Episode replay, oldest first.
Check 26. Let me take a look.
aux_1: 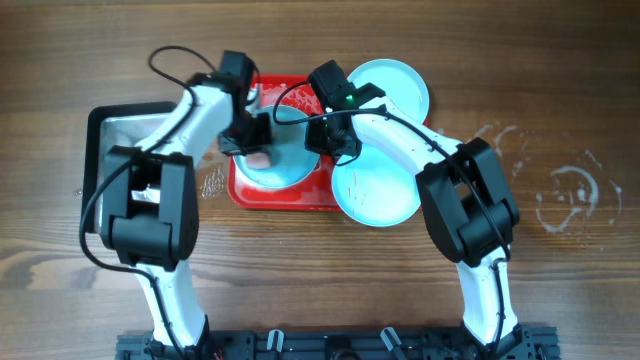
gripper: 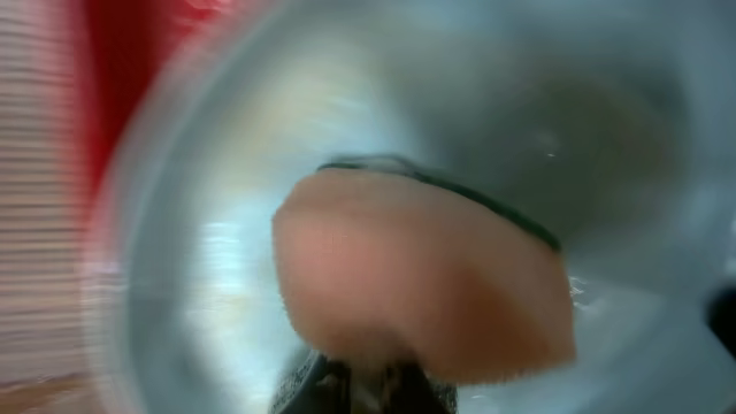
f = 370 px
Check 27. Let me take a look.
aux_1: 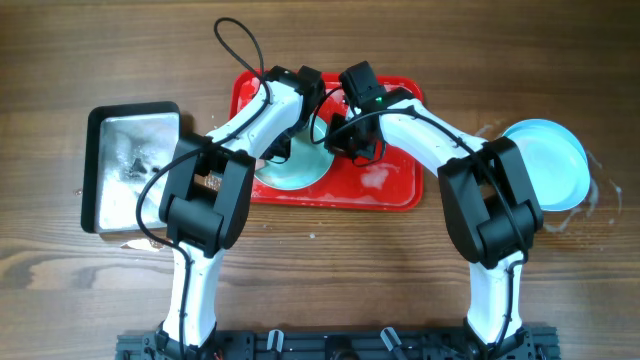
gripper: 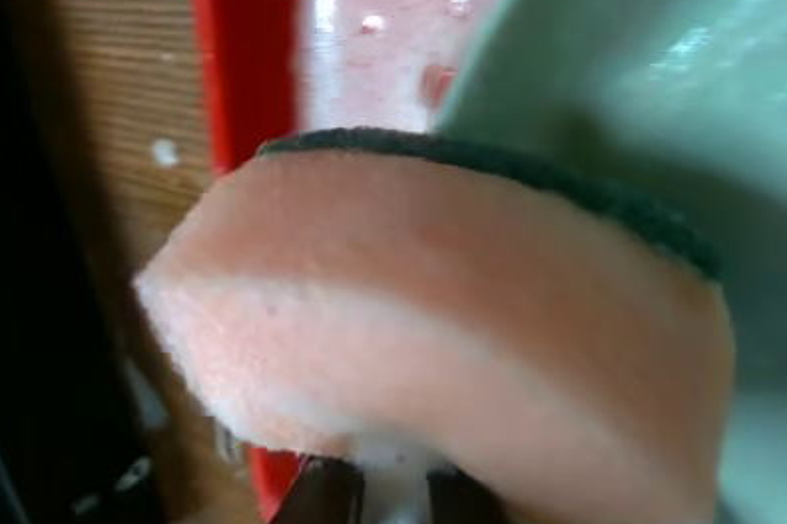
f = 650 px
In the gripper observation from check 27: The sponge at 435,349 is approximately 39 millimetres in width.
